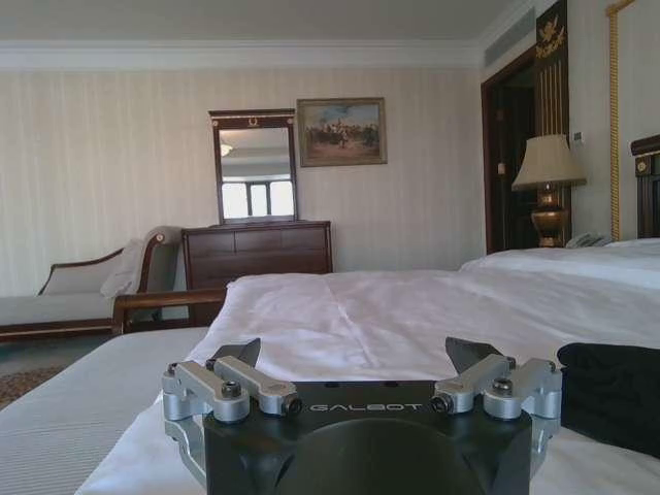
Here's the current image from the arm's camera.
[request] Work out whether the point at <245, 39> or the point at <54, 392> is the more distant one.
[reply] The point at <245, 39>.
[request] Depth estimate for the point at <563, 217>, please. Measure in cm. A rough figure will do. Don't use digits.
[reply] Two hundred fifty-six centimetres.
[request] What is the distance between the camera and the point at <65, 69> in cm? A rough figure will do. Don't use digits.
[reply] Three hundred forty-one centimetres.
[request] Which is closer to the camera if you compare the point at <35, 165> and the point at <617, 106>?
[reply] The point at <617, 106>.
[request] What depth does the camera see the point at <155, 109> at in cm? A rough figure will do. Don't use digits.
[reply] Three hundred fifty-one centimetres.
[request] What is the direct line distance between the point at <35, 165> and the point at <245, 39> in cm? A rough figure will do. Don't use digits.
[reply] Two hundred nine centimetres.
